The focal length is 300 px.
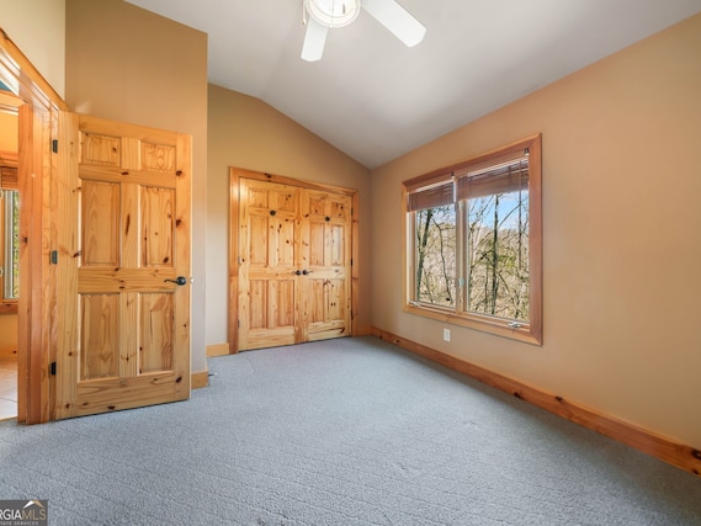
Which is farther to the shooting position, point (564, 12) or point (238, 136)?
point (238, 136)

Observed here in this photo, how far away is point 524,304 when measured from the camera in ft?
8.02

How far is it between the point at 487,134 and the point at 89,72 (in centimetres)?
318

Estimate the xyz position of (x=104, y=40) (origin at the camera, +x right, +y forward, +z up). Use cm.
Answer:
(-185, 236, 168)

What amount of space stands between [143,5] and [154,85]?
61 cm

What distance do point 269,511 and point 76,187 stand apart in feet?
7.69

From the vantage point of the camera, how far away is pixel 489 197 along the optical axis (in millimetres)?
2756

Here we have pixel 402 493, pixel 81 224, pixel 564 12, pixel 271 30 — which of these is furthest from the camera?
pixel 271 30

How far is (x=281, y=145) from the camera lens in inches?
153

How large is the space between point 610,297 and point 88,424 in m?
3.47

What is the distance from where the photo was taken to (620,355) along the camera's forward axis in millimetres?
1786

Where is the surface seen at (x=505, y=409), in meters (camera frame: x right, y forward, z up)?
(1.14, 2.16, -1.08)

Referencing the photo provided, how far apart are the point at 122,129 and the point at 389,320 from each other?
10.9 feet

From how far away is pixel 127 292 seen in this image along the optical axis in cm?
225

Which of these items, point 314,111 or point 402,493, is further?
point 314,111

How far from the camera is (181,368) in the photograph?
238cm

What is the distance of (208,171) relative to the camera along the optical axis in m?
3.49

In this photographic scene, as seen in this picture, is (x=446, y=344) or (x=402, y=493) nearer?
(x=402, y=493)

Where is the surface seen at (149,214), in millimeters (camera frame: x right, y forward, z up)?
(-1498, 2329, 359)

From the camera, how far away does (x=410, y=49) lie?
2329mm

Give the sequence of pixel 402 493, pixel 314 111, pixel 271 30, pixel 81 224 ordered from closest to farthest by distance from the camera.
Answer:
pixel 402 493
pixel 81 224
pixel 271 30
pixel 314 111

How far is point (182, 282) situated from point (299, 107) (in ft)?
8.11

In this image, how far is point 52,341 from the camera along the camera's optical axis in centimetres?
209
